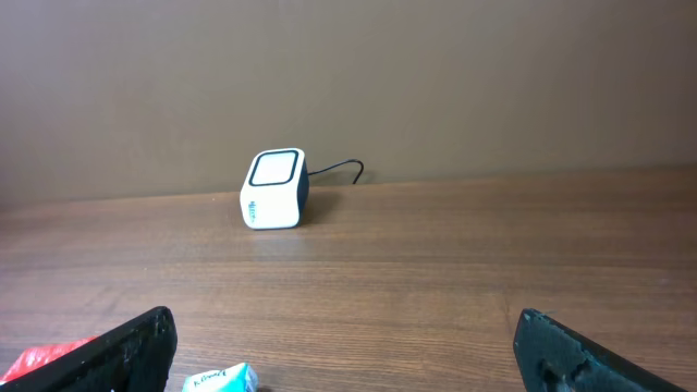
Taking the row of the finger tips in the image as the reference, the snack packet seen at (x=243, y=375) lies below it.
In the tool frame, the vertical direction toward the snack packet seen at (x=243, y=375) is down.
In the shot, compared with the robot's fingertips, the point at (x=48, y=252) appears higher.
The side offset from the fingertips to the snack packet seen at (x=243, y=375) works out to 7.6 centimetres left.
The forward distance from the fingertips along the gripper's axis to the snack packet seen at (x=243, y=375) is 10.9 centimetres.
